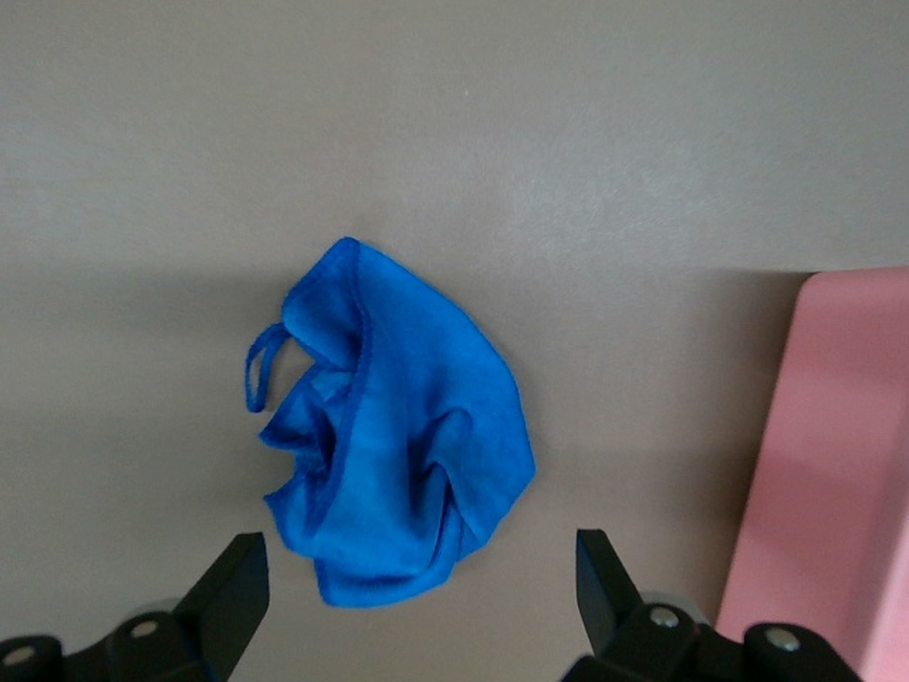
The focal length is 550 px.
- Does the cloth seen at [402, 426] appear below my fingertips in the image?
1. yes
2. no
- 2
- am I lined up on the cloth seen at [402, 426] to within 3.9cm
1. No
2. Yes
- 2
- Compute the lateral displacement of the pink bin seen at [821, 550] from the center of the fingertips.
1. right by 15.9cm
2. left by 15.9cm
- 1
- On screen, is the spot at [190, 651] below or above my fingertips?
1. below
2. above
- 1
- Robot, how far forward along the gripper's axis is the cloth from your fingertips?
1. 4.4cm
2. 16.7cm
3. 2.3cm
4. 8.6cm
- 4
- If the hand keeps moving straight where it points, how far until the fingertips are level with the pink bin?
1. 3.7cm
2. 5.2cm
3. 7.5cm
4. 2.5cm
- 2
